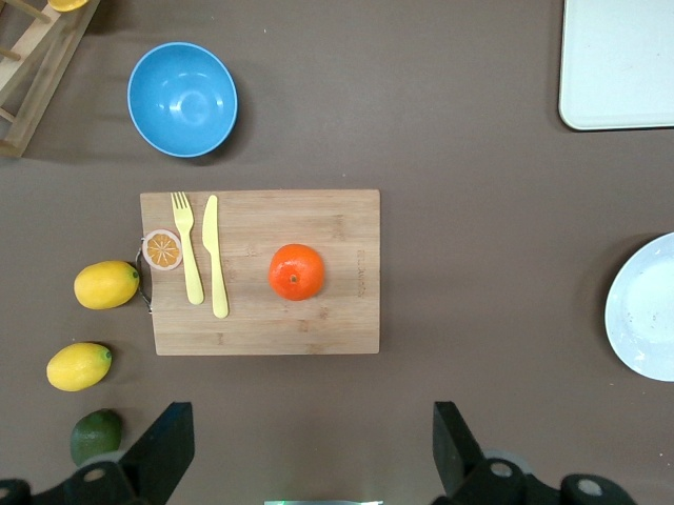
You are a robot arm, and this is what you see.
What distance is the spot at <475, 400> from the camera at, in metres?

Approx. 0.622 m.

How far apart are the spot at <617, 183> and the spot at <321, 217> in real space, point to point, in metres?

Approx. 0.417 m.

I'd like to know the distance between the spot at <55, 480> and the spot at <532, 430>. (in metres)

Approx. 0.757 m.

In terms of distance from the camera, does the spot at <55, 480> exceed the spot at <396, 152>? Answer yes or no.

Yes.

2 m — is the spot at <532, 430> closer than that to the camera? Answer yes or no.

Yes.

